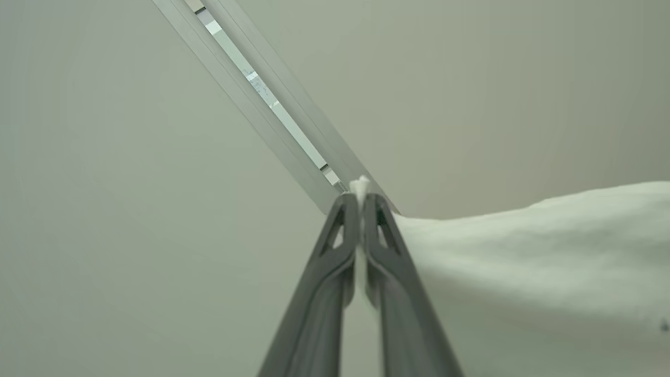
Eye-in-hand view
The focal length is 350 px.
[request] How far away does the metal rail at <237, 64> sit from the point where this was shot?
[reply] Close to 47 centimetres.
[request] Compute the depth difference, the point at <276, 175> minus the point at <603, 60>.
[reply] That's about -8 centimetres.
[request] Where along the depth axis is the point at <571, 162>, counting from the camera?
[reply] The depth is 51 centimetres.
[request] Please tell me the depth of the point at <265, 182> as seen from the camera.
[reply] 45 centimetres.
